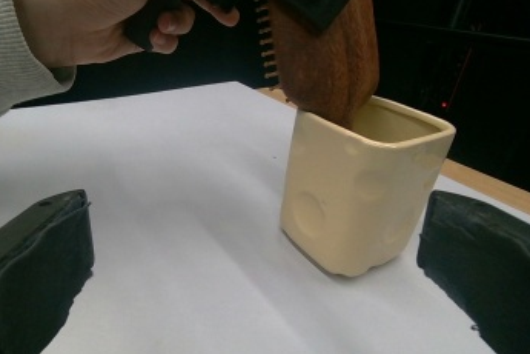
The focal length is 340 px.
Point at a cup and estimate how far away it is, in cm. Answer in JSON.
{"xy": [364, 168], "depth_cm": 19.1}
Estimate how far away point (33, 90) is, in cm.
22.4
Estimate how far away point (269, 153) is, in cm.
41.2
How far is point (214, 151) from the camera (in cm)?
40.8
